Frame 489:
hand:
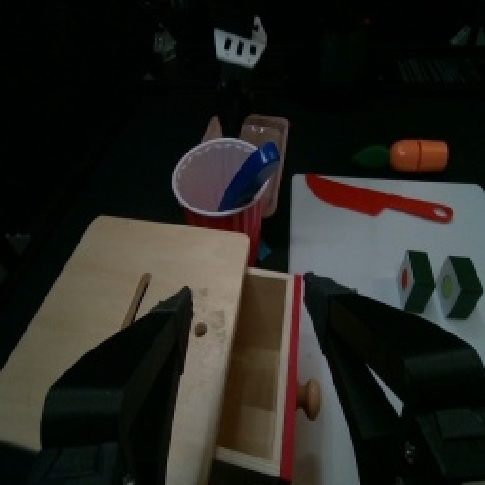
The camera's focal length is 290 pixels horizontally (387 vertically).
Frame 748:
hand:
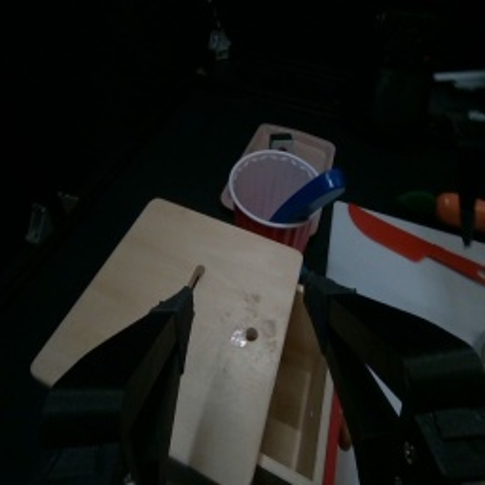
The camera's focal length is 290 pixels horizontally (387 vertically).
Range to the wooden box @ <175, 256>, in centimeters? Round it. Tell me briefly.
The camera is 21 centimeters from the wooden box @ <175, 256>.

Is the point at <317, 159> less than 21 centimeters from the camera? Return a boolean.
false

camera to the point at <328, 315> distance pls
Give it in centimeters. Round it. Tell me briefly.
I'd say 12 centimeters.

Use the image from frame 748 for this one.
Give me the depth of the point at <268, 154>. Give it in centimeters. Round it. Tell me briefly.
Around 30 centimeters.

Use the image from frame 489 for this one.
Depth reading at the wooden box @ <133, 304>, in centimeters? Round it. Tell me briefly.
I'd say 19 centimeters.

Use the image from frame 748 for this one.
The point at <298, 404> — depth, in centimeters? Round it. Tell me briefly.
Around 24 centimeters.

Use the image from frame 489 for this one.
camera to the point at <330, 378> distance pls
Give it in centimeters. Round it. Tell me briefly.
Around 25 centimeters.

